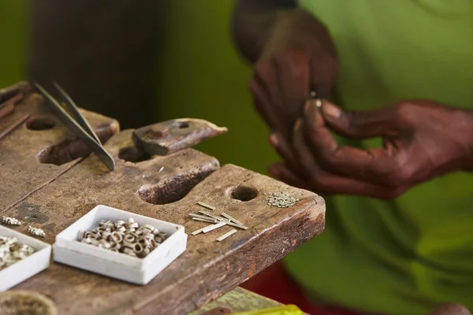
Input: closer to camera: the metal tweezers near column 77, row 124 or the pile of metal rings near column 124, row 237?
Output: the pile of metal rings
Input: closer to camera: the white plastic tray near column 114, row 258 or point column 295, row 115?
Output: the white plastic tray near column 114, row 258
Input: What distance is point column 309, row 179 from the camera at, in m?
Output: 1.147 m
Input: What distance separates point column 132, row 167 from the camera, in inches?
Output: 37.9 in
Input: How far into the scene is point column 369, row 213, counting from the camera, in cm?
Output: 134.9 cm
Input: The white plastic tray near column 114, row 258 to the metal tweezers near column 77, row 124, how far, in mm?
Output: 244 mm
